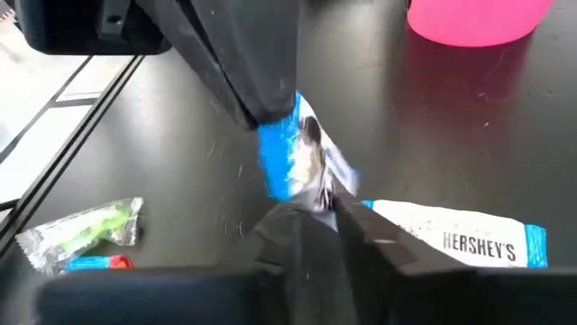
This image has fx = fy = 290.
point (27, 221) rearward offset from point (418, 292): 0.164 m
point (62, 100) rearward offset from point (457, 238): 0.177 m
point (37, 128) rearward offset from point (348, 236): 0.207 m
direct distance point (348, 236)–point (27, 221): 0.248 m
viewer distance to point (70, 122): 0.292 m
